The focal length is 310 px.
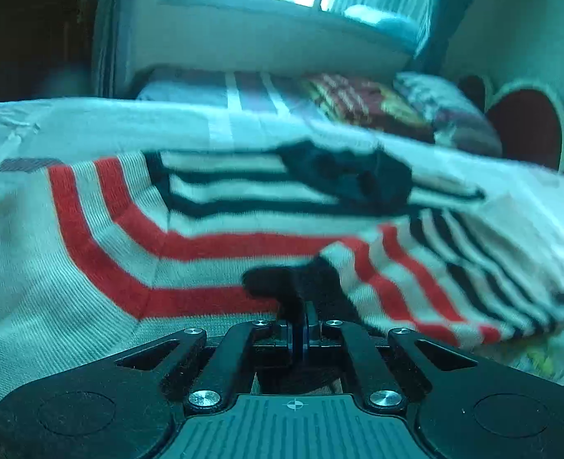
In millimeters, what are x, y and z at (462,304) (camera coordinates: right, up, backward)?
(128, -53, -188)

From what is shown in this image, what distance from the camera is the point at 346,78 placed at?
1449 mm

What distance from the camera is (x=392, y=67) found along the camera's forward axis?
1739 mm

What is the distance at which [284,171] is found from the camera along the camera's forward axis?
0.261 m

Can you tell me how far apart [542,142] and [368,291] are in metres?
1.795

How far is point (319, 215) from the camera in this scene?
0.230 meters

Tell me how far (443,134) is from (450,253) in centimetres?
134.9

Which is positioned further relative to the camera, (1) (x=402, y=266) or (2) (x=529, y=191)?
(2) (x=529, y=191)

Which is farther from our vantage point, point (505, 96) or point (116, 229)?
point (505, 96)

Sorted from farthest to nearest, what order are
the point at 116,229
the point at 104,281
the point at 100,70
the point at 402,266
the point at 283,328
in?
1. the point at 100,70
2. the point at 402,266
3. the point at 116,229
4. the point at 104,281
5. the point at 283,328

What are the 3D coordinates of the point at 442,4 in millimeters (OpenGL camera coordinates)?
(990, 1439, -1379)

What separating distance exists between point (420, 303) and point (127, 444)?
0.585 feet

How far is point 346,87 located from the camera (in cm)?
130.1

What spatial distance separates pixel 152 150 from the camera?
0.230m

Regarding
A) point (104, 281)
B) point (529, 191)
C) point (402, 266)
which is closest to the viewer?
point (104, 281)

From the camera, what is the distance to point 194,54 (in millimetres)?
1449

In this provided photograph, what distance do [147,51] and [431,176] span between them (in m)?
1.633

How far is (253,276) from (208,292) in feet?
0.089

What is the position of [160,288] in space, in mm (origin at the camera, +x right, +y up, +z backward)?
(-63, -30, -150)

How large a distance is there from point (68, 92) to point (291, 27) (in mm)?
1329

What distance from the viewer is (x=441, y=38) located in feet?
5.115

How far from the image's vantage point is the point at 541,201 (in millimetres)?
447

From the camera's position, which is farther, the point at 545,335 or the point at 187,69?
the point at 187,69
